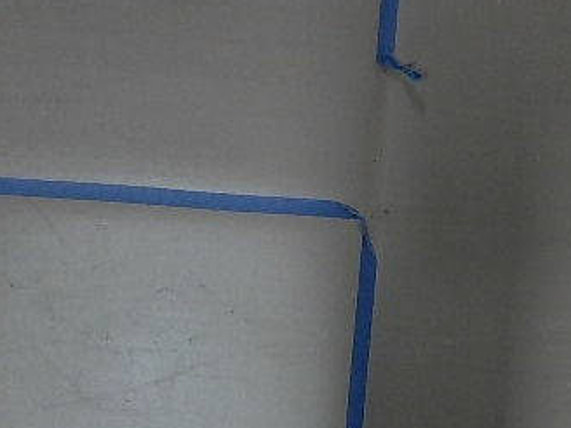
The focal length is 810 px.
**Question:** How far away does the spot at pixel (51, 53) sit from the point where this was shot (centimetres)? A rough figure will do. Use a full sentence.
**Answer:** Seen from the camera, the spot at pixel (51, 53) lies at a depth of 47 cm.

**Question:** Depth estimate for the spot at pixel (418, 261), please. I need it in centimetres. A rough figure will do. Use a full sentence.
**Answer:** The range from the camera to the spot at pixel (418, 261) is 47 cm.

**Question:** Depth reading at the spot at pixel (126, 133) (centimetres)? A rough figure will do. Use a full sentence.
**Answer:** From where the picture was taken, the spot at pixel (126, 133) is about 47 cm away.

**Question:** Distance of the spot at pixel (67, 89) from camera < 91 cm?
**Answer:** Yes

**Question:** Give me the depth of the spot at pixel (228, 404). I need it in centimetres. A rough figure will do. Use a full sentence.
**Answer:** The camera depth at the spot at pixel (228, 404) is 48 cm.

